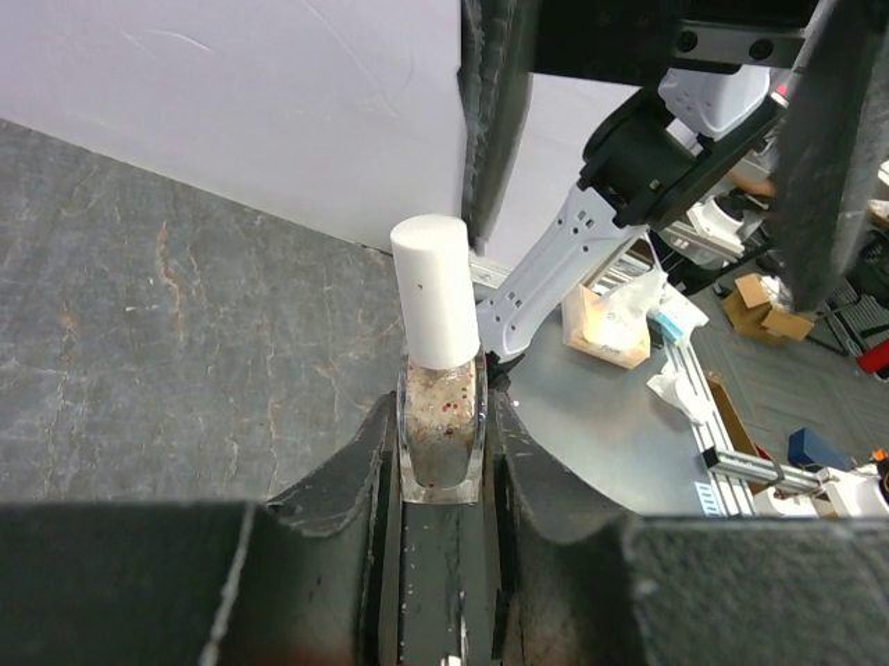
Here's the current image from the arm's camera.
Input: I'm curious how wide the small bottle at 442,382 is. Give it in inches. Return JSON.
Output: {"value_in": 0.7}
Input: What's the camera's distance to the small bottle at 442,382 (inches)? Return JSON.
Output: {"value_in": 4.7}
